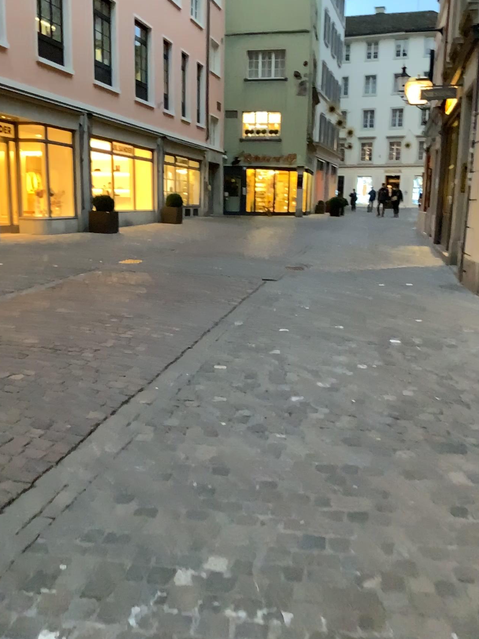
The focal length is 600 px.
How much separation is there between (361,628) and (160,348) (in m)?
3.36

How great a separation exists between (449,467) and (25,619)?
1.92 meters

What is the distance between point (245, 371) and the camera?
4.37m

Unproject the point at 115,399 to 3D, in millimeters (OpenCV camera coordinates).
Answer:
(-767, 497, 3732)

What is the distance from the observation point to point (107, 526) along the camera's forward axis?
7.62ft

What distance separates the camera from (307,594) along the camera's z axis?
1922 mm

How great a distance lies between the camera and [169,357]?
469 centimetres

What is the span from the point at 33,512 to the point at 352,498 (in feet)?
4.28

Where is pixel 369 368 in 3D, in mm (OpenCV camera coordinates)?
(960, 363, 4433)

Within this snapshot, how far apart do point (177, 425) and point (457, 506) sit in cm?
153

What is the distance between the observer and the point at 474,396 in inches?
149

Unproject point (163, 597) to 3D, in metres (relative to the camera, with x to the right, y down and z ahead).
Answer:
(-0.24, 0.88, 1.91)

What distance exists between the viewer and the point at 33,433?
3.16 metres

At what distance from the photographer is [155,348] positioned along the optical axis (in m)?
4.90

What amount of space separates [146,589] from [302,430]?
1.49 m

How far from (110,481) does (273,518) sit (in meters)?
0.77

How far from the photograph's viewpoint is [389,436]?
10.5ft

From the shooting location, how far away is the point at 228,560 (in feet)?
6.92
